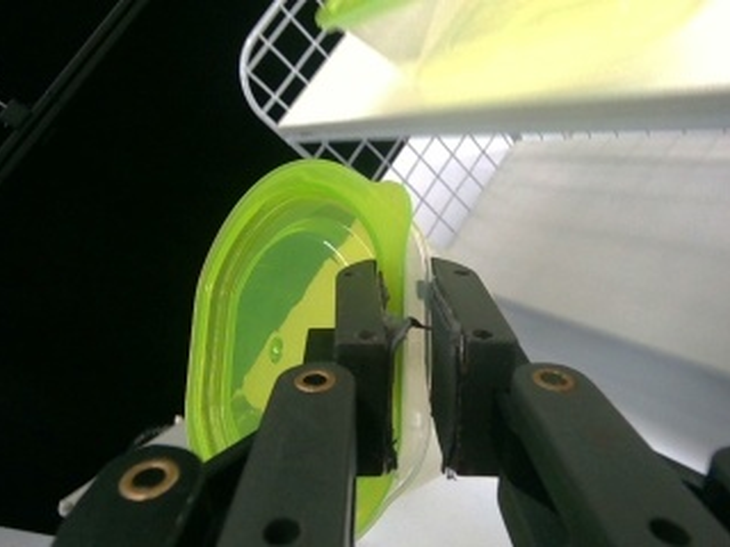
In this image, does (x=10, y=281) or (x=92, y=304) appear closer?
(x=10, y=281)

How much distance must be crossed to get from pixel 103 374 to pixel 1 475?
1.012 ft

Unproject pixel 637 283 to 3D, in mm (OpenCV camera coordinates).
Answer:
(168, 6, 306)

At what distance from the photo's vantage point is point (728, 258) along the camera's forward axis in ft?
0.906

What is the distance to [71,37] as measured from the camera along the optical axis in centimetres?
96.5

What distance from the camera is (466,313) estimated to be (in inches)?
3.44

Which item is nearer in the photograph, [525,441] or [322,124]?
[525,441]

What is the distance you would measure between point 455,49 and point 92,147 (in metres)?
1.026

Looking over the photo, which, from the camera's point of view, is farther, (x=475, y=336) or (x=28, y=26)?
(x=28, y=26)

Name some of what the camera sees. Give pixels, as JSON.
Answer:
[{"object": "container", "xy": [277, 331]}]

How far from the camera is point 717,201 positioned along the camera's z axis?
0.980 ft

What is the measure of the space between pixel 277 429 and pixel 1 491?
1419 mm

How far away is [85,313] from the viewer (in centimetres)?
110.1

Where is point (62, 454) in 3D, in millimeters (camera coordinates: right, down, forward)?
(-714, 429, 1156)

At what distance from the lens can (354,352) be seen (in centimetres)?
8.1

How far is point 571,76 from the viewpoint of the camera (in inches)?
5.96

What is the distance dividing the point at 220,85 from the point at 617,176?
976mm

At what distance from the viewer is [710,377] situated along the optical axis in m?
0.264
